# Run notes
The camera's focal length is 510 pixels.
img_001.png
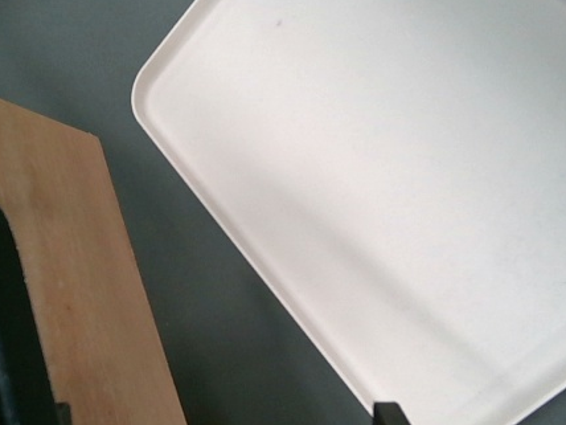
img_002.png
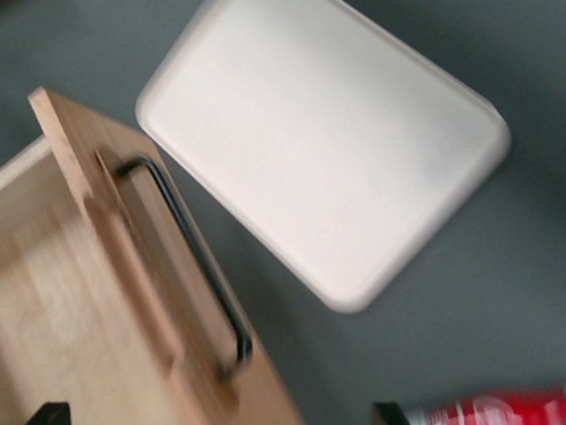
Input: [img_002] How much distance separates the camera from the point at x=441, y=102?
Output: It's about 56.2 centimetres away.
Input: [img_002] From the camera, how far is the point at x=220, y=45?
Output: It's about 63.3 centimetres away.
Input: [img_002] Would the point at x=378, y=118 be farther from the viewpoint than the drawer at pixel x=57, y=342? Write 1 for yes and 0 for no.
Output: 1
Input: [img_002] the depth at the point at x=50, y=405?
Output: Its depth is about 12.9 centimetres.
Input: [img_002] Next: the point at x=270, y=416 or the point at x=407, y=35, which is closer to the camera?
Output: Looks like the point at x=270, y=416.
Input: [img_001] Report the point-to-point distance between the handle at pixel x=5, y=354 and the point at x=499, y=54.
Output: 32.4 centimetres
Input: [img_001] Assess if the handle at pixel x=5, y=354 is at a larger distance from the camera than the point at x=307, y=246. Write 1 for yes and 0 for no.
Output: 0
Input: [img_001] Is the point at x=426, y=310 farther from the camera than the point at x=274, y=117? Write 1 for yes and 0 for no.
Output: 0
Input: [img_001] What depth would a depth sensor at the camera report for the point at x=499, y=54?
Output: Its depth is about 33.2 centimetres.
